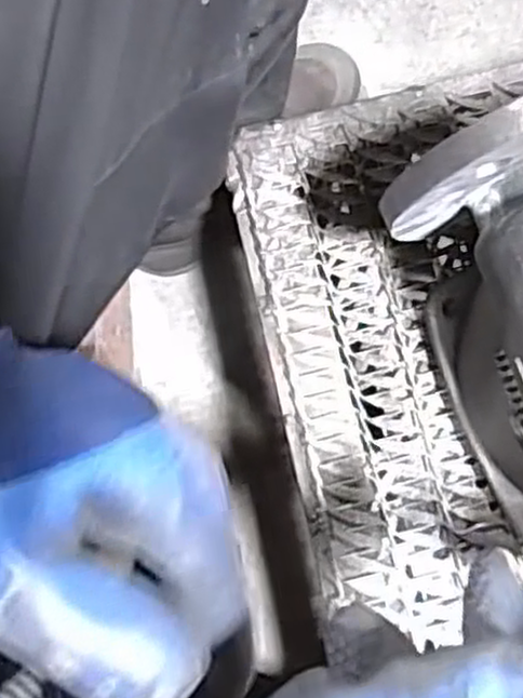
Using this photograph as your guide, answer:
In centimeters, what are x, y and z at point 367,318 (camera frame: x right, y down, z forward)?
(6.0, -1.8, 45.2)

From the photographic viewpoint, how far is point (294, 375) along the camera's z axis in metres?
0.457

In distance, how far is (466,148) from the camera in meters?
0.274

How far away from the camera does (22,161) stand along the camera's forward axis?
29.4 centimetres

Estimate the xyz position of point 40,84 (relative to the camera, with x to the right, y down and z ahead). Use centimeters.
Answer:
(-7.7, -9.3, 28.3)

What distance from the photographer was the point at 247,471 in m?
0.648

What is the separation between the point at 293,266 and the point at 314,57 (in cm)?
25.1

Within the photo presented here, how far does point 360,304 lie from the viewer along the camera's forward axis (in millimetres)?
453

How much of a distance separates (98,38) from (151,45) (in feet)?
0.070

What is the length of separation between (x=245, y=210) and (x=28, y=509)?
26.0cm

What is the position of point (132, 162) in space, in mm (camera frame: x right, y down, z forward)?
(-54, -79, 339)

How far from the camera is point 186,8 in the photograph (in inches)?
11.68

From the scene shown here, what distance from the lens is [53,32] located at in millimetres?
277

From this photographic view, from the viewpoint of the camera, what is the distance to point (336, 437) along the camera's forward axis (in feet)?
1.486

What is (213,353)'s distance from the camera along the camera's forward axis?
0.668 m

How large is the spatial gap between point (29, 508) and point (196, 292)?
445 mm
